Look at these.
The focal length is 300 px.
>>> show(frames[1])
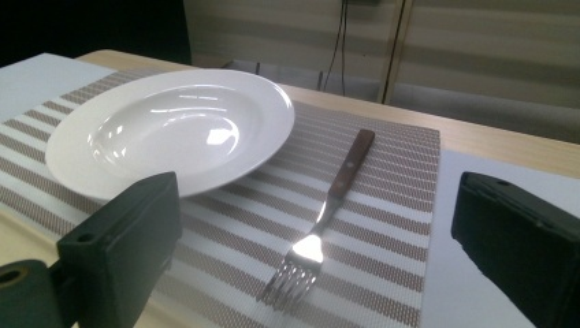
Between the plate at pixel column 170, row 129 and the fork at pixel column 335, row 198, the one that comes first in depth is the fork.
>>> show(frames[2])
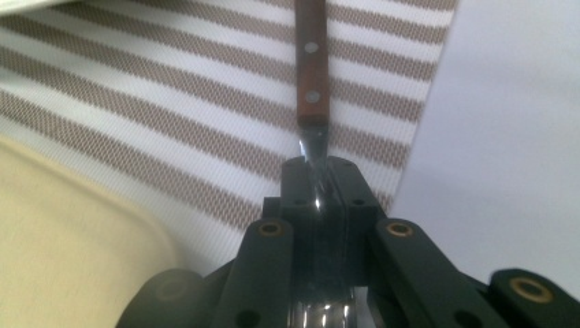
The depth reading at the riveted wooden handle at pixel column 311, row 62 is 12.9 centimeters.
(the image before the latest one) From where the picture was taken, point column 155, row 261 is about 7.4 centimeters away.
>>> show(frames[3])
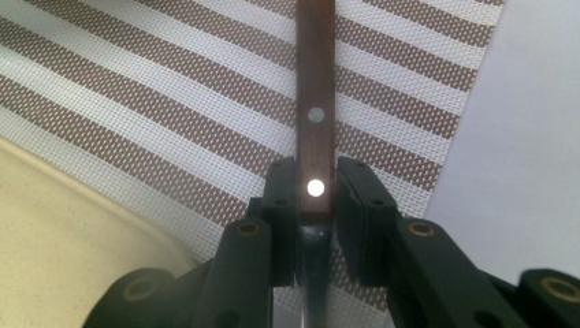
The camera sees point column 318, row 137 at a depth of 8.8 centimeters.
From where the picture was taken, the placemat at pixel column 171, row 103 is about 12.0 centimeters away.
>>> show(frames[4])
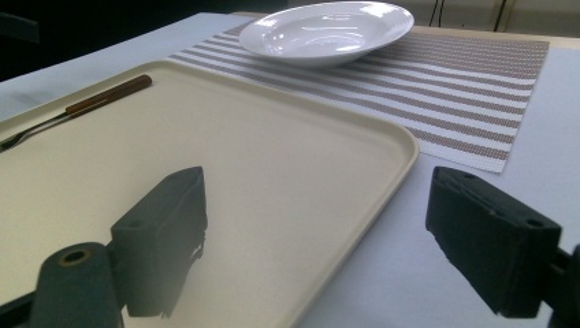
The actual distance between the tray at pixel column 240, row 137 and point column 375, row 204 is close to 13.0 centimeters.
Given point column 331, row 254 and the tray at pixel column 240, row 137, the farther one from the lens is the tray at pixel column 240, row 137.
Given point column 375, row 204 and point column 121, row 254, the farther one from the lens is point column 375, row 204.
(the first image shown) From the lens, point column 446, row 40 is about 119.9 centimeters away.
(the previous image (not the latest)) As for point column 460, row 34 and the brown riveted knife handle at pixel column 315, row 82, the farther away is point column 460, row 34.
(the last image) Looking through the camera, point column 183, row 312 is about 14.3 centimeters away.
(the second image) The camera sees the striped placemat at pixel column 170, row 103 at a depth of 13.7 centimeters.
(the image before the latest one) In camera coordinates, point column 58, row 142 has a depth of 11.7 centimeters.
